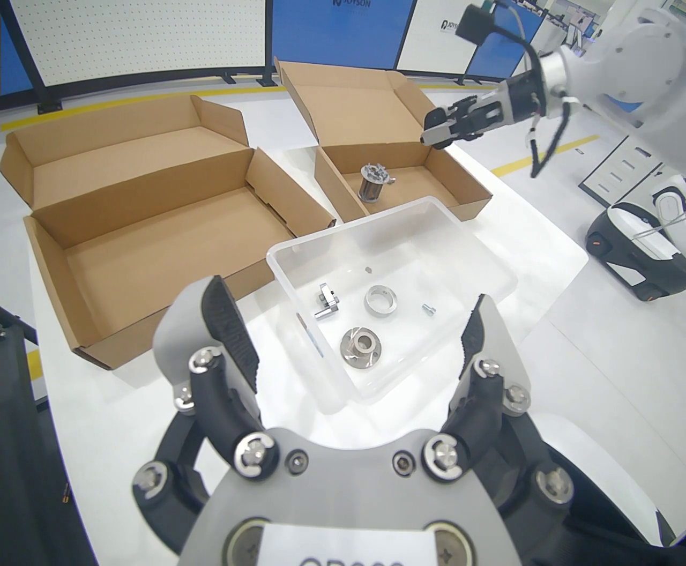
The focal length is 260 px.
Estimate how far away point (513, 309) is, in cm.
46.3
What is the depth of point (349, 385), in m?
0.243
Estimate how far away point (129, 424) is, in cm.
25.9
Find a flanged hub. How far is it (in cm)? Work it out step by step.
Position in the image: (363, 347)
Opposite edges: (360, 327), (360, 369)
Size in the image = 369 - 327 = 42 px
Real size ~ 5.7 cm
Depth = focal length * real size / size in the image = 260 * 5.7 / 42 = 35.3 cm
